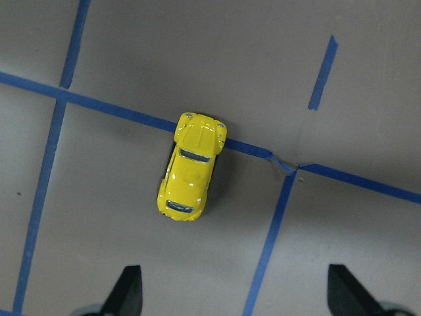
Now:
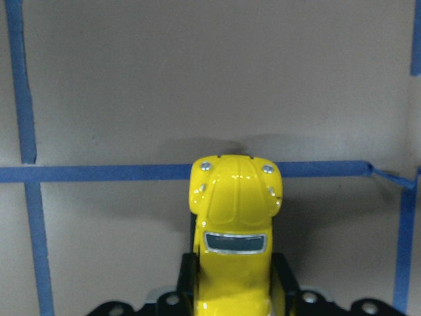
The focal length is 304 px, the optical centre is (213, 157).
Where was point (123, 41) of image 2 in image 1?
[148, 33]
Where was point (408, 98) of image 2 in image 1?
[303, 120]
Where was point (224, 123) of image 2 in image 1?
[193, 101]
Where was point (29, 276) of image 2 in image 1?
[38, 161]
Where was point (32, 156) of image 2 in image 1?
[67, 84]
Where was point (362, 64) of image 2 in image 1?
[282, 93]
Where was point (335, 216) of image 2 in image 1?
[243, 178]
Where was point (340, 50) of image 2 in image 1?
[272, 80]
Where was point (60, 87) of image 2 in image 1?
[100, 47]
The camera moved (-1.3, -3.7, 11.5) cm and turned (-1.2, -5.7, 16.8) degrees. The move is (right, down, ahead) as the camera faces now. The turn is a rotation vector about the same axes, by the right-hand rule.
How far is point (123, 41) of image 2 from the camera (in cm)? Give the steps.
In image 1: (148, 33)
Lens distortion: small
Without the rotation = (148, 33) rotated by (1.2, 5.7, -16.8) degrees = (145, 48)
Shift in x = 145 - 123 = 22 px
Pixels from centre = 145 - 213 = -68 px
Depth = (focal length * move right - pixels from centre * move ahead) / shift = (304 * (-1.3) - (-68) * 11.5) / 22 = (-395.2 - (-782)) / 22 = 386.8 / 22 = 17.6 cm
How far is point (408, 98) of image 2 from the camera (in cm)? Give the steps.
In image 1: (303, 120)
Lens distortion: small
Without the rotation = (303, 120) rotated by (1.2, 5.7, -16.8) degrees = (321, 82)
Shift in x = 321 - 408 = -87 px
Pixels from centre = 321 - 213 = 108 px
Depth = (focal length * move right - pixels from centre * move ahead) / shift = (304 * (-1.3) - 108 * 11.5) / (-87) = (-395.2 - 1242) / (-87) = -1637.2 / (-87) = 18.8 cm
